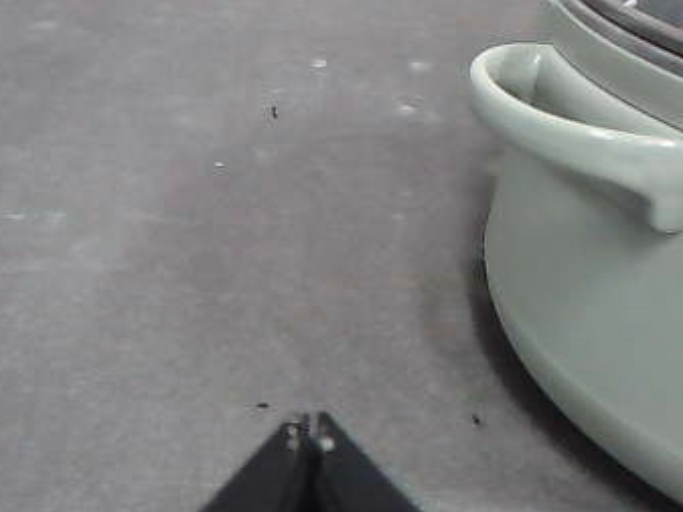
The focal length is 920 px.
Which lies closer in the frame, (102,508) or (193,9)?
(102,508)

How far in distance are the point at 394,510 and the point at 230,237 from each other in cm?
31.3

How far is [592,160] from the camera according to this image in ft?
0.738

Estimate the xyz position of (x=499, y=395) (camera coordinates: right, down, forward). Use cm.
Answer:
(5.5, 4.9, 32.5)

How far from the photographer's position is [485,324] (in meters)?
0.360

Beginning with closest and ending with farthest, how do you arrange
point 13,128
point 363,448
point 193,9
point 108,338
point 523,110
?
point 523,110, point 363,448, point 108,338, point 13,128, point 193,9

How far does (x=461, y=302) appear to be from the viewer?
372 mm

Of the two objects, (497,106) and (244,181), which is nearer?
(497,106)

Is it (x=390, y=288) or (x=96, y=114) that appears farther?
(x=96, y=114)

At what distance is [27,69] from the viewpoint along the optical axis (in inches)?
21.97

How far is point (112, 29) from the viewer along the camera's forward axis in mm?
626

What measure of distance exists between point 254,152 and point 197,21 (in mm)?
209

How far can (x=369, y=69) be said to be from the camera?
58.4 cm

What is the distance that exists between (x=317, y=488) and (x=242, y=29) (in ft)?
1.859

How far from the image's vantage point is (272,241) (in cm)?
40.5

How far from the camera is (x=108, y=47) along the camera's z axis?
1.954 feet

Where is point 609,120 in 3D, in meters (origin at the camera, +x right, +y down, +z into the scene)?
(0.068, -0.035, 0.239)

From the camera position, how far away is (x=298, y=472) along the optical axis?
11.0cm

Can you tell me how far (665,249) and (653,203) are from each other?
0.048 ft

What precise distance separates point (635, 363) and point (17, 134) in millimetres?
350

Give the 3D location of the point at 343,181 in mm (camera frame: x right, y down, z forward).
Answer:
(1, -37, 457)

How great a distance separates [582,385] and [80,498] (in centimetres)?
15.4

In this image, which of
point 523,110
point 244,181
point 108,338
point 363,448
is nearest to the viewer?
point 523,110
